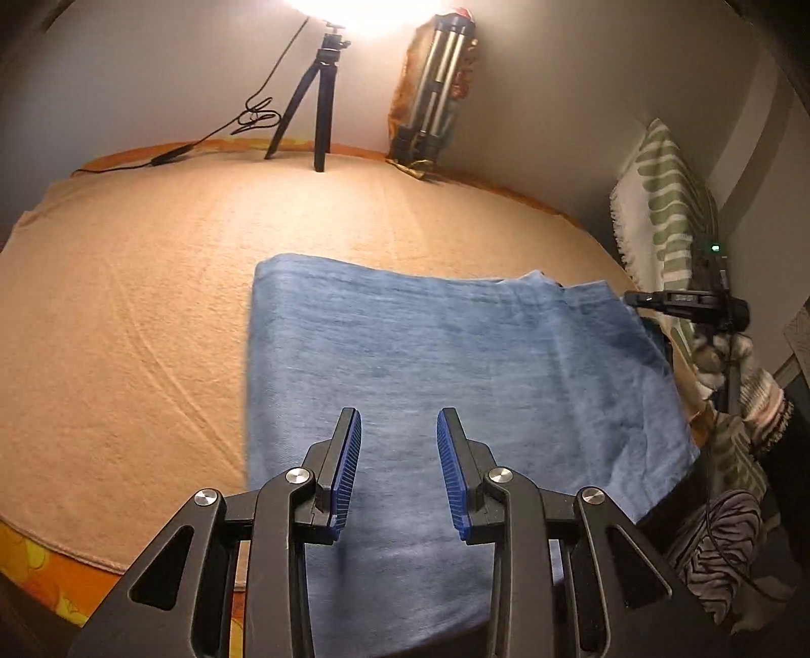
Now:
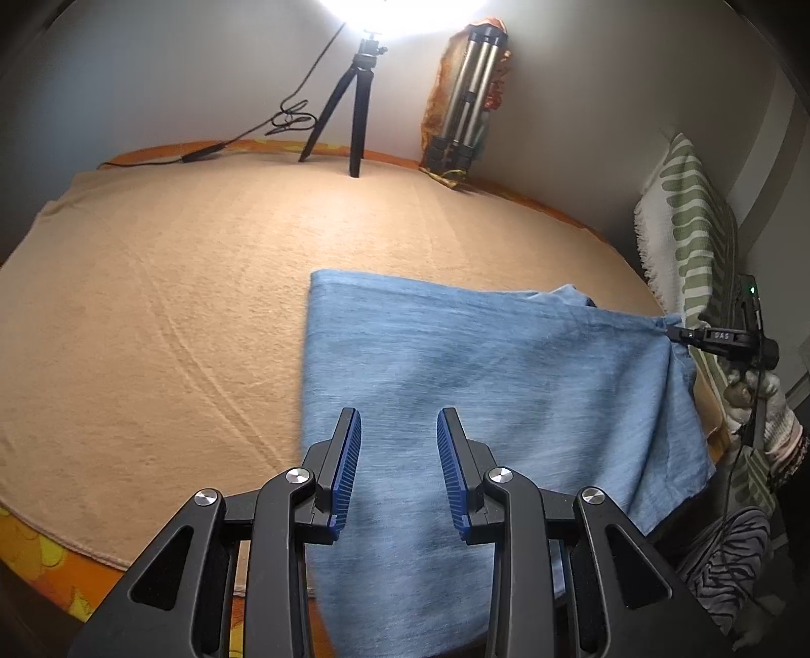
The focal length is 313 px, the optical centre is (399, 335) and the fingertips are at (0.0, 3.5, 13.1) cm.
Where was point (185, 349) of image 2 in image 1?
[148, 350]
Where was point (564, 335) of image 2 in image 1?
[534, 321]
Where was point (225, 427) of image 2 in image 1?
[185, 424]
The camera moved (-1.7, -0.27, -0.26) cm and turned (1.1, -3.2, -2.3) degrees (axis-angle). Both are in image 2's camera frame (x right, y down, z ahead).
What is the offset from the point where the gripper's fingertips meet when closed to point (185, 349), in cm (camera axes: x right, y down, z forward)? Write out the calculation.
Same point in image 1: (148, 350)
Lens distortion: too large to triangulate
Depth ≈ 15.9 cm
Right of the camera ≈ -13.2 cm
Down from the camera ≈ 0.9 cm
From the fingertips = (right, down, depth) - fingertips = (-13.2, 0.9, 15.9) - (0.0, 3.5, 13.1) = (-13.2, -2.6, 2.8) cm
Between the fingers? no
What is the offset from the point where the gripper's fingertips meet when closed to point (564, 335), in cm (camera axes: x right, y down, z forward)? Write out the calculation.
Same point in image 1: (534, 321)
Lens distortion: too large to triangulate
Depth ≈ 24.9 cm
Right of the camera ≈ 14.6 cm
Down from the camera ≈ 0.0 cm
From the fingertips = (right, down, depth) - fingertips = (14.6, 0.0, 24.9) - (0.0, 3.5, 13.1) = (14.6, -3.5, 11.8) cm
Between the fingers? no
